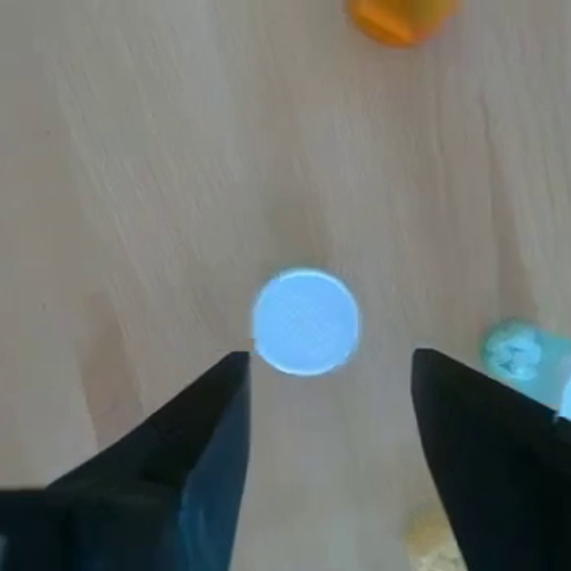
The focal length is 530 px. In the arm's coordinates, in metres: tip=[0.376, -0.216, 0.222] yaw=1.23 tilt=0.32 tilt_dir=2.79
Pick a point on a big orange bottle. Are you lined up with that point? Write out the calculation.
Big orange bottle: at (401, 33)
Spot straight below the gripper: (319, 364)
Gap right in the picture ≈ 0.030 m
Gap up in the picture ≈ 0.099 m
Picture right, in the arm's axes = (cos(yaw), sin(yaw)) = (cos(1.23), sin(1.23)) = (0.334, 0.942)
Picture up, in the arm's axes = (-sin(yaw), cos(yaw)) = (-0.942, 0.334)
Move = gap right × picture right + gap up × picture up = 0.030 × (0.334, 0.942) + 0.099 × (-0.942, 0.334) = (-0.083, 0.061) m
Goal = tip + move = (0.376, -0.216) + (-0.083, 0.061) = (0.293, -0.155) m
Length of the move = √((-0.083)² + 0.061²) = 0.103 m
Lined up (within 0.02 m)? 0.103 ≥ 0.02, so no
